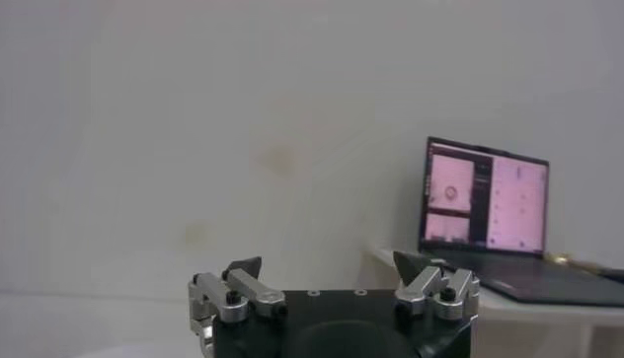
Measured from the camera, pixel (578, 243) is 89 cm away.
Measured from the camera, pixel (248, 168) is 70 cm away.
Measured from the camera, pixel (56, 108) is 63 cm away.
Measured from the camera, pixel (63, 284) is 62 cm away.
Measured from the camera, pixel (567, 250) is 88 cm away.
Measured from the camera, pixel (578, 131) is 88 cm away.
